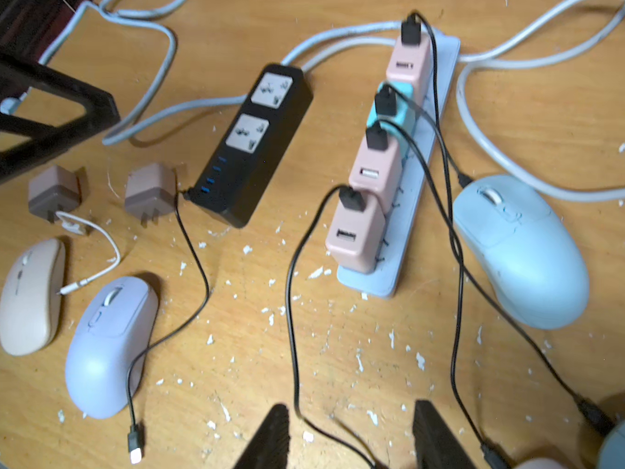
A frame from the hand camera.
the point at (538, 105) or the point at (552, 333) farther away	The point at (538, 105)
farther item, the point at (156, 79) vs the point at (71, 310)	The point at (156, 79)
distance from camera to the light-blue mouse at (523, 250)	0.19 m
